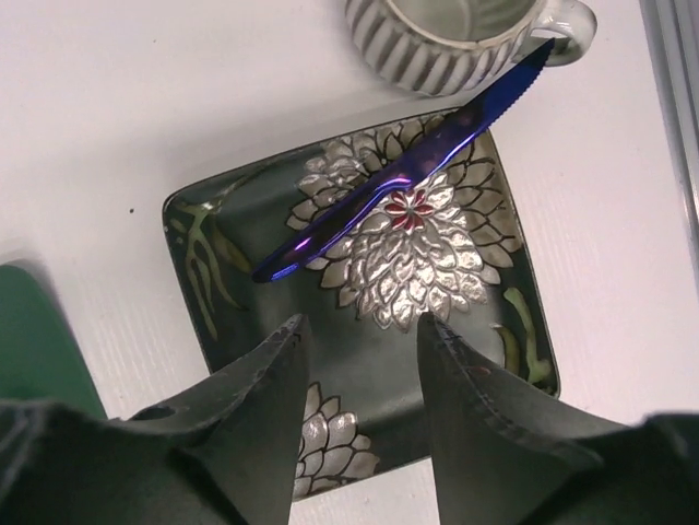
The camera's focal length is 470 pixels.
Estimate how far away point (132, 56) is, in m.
0.275
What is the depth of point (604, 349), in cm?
32.2
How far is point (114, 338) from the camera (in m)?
0.285
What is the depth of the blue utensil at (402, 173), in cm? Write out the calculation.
True size ≈ 20.2 cm
Edge pixels: (265, 281), (544, 64)
Size in pixels = √((544 - 265)² + (281 - 64)²) = 353 px
Distance = focal length · true size / size in pixels = 470 · 20.2 / 353 = 26.9 cm
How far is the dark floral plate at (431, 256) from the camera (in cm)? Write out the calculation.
True size ≈ 19.9 cm
Edge pixels: (205, 355), (525, 248)
Size in pixels = √((525 - 205)² + (355 - 248)²) = 337 px
Distance = focal length · true size / size in pixels = 470 · 19.9 / 337 = 27.8 cm
